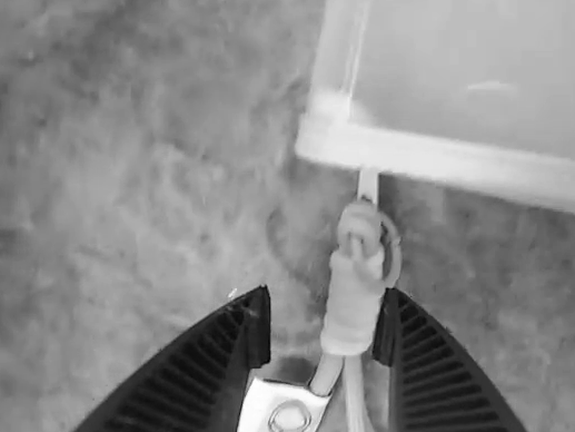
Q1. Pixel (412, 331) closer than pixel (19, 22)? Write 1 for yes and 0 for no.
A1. 1

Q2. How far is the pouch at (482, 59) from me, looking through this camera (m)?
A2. 0.139

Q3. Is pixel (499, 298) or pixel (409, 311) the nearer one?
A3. pixel (409, 311)

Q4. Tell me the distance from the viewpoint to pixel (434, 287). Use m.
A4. 0.149

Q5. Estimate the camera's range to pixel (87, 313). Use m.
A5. 0.155

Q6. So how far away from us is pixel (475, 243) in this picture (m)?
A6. 0.146

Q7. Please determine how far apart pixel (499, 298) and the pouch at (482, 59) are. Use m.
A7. 0.070

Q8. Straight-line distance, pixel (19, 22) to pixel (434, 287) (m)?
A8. 0.138

